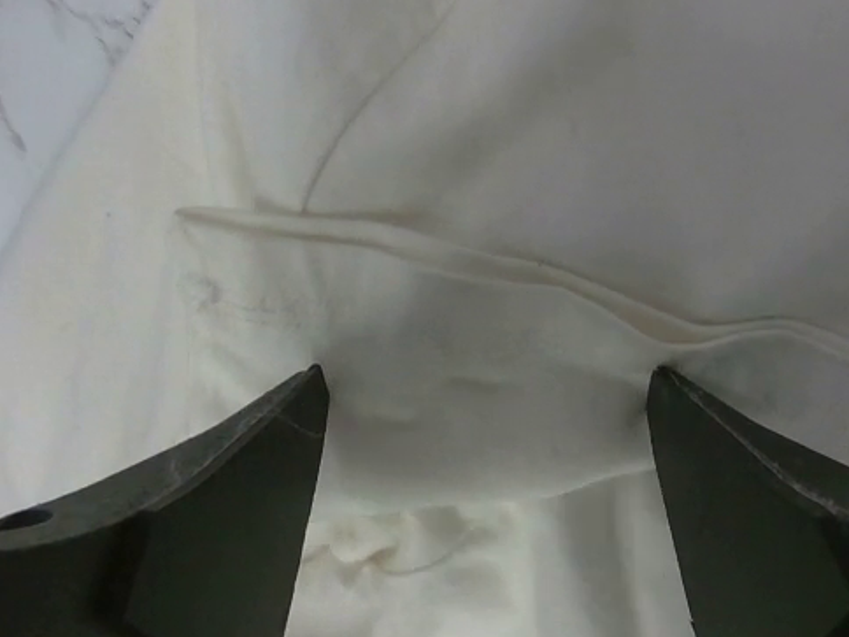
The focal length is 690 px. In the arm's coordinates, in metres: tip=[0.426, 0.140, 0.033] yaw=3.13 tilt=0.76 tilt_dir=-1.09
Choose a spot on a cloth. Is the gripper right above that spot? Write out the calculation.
Cloth: pixel (507, 143)
Spot straight below the gripper: (497, 380)
Offset right in the picture ≈ -0.001 m
Offset up in the picture ≈ 0.052 m
Picture right, in the arm's axes = (cos(yaw), sin(yaw)) = (cos(3.13), sin(3.13)) = (-1.000, 0.012)
Picture up, in the arm's axes = (-sin(yaw), cos(yaw)) = (-0.012, -1.000)
Move = offset right × picture right + offset up × picture up = -0.001 × (-1.000, 0.012) + 0.052 × (-0.012, -1.000) = (0.000, -0.052) m
Target = tip + move = (0.426, 0.140) + (0.000, -0.052) = (0.426, 0.088) m
Distance to move = √(0.000² + (-0.052)²) = 0.052 m
Lined up (within 0.02 m)? 0.052 ≥ 0.02, so no
